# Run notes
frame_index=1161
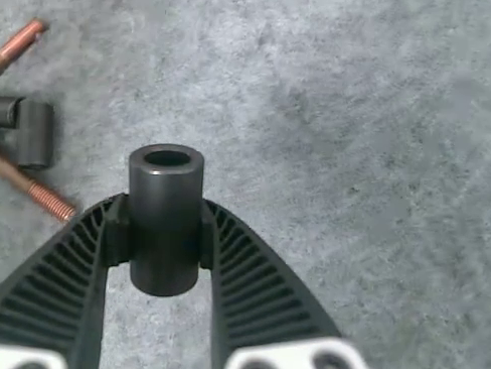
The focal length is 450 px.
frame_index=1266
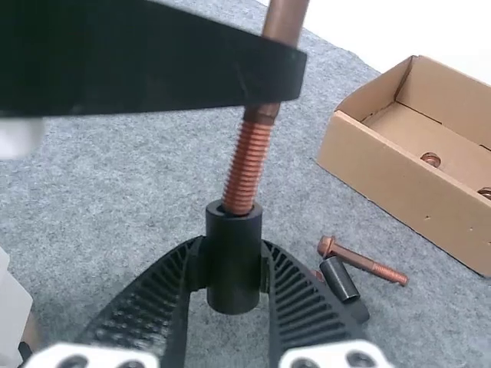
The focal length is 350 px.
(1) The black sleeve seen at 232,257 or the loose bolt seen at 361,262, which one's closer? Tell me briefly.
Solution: Going with the black sleeve.
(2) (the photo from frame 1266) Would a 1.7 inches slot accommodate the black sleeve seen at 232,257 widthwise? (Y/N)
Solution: Y
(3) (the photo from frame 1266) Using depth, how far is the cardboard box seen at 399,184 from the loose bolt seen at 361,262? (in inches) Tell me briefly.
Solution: That's roughly 3.1 inches.
